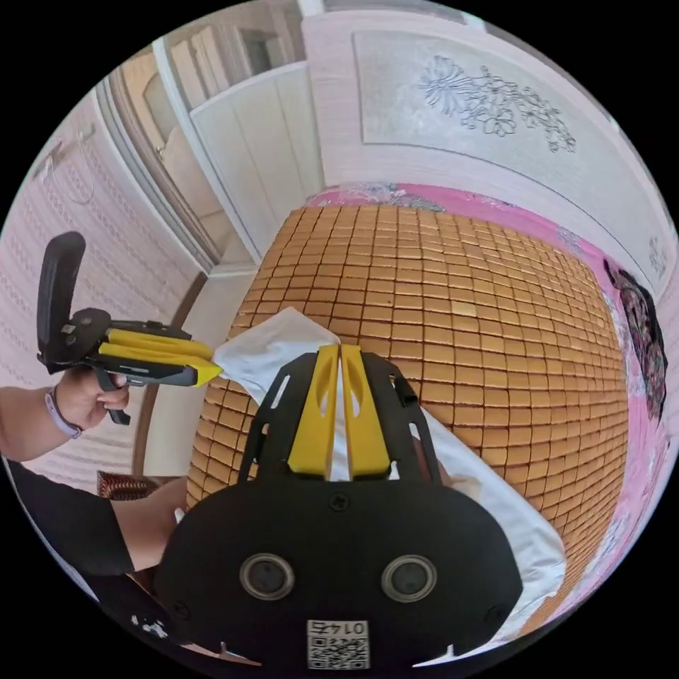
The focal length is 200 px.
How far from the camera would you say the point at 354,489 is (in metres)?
0.047

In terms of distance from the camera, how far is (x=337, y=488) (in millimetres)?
47
